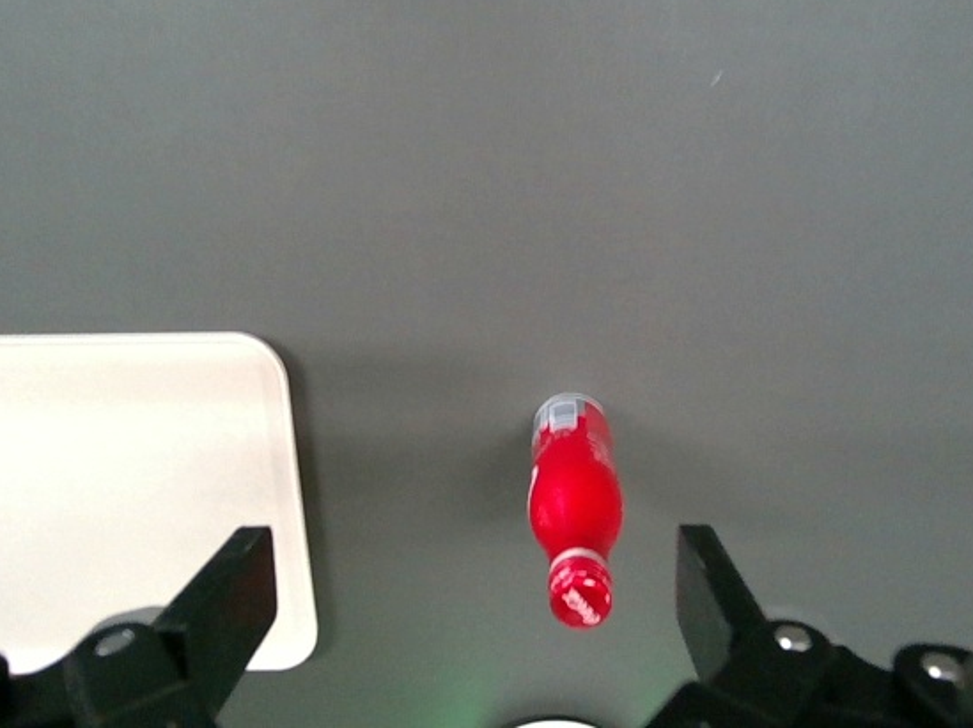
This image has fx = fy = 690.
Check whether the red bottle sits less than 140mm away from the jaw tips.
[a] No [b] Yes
a
